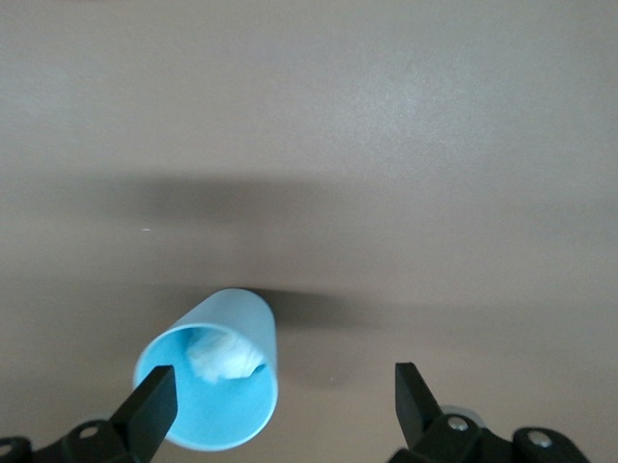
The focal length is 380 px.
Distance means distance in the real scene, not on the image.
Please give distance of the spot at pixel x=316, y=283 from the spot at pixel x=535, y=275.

In the real scene, the spot at pixel x=316, y=283 and the spot at pixel x=535, y=275 are separated by 16 centimeters, point to point.

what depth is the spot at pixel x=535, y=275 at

The camera sees the spot at pixel x=535, y=275 at a depth of 27 centimeters.

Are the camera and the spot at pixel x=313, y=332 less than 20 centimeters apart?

Nope.

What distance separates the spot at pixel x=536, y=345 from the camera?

Measured from the camera, the spot at pixel x=536, y=345 is 28 centimeters away.

